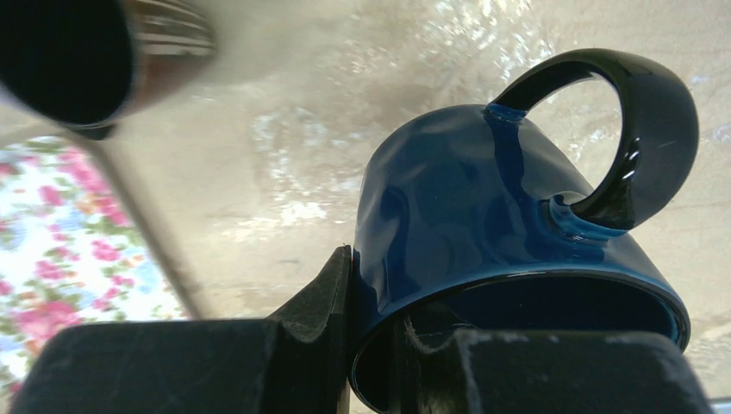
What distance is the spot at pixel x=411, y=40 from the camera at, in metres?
Approx. 0.200 m

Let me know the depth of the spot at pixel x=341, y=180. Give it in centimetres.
Approx. 23.7 cm

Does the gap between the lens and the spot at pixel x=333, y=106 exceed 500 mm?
No

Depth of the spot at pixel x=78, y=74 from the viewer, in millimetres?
Approx. 147 mm

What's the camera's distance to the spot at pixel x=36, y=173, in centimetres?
Approx. 24.2 cm

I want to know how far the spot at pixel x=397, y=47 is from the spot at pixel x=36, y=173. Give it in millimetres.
Approx. 246 mm

